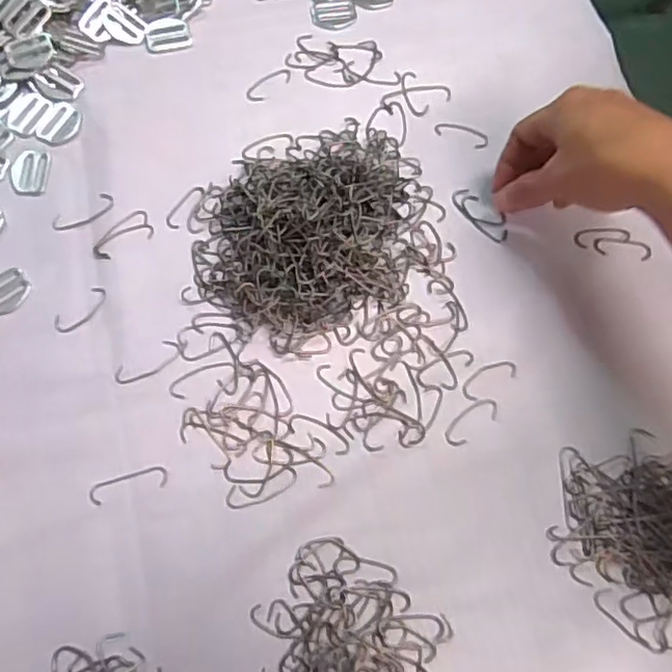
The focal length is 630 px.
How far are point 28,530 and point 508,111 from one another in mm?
398

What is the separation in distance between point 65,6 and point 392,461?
1.230 ft

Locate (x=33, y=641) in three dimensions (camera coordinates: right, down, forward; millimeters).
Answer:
(-152, 153, 314)

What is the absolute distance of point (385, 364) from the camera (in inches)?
14.89

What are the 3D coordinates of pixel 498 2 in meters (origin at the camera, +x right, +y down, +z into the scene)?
(0.122, -0.251, 0.472)

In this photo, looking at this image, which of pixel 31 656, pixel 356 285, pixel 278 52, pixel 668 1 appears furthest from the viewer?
pixel 668 1

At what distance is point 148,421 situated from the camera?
355mm

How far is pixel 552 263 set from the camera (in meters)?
0.406

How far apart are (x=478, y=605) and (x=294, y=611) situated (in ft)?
0.315

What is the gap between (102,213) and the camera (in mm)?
389

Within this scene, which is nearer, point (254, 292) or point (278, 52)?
point (254, 292)

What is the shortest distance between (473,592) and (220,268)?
231 millimetres

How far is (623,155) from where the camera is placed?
294mm

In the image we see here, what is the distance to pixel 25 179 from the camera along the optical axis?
392 millimetres

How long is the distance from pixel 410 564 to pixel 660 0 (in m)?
1.713

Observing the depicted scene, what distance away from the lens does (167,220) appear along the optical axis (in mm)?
393

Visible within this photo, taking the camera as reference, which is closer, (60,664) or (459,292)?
(60,664)

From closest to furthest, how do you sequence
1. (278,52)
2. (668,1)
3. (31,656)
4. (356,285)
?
(31,656)
(356,285)
(278,52)
(668,1)

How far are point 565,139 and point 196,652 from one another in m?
0.322

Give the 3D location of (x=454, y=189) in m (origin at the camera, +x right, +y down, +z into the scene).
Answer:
(0.078, -0.097, 0.417)

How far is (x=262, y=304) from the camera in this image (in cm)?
36.7

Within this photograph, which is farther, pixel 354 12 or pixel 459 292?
pixel 354 12

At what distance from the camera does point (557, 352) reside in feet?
1.280
